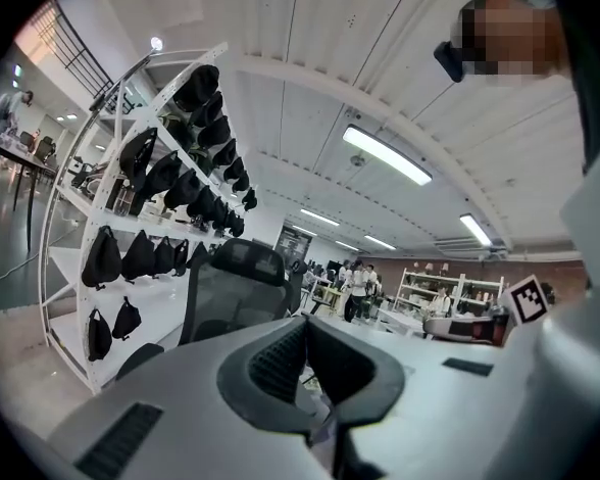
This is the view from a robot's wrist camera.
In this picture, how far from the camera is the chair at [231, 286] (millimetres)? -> about 717 mm
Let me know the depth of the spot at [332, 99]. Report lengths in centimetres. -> about 141.4 cm
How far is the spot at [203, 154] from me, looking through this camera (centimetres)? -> about 105.8 cm
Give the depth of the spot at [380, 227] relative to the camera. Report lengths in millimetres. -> about 4399 mm
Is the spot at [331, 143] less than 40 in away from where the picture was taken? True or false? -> false
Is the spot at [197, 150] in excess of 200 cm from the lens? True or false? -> false
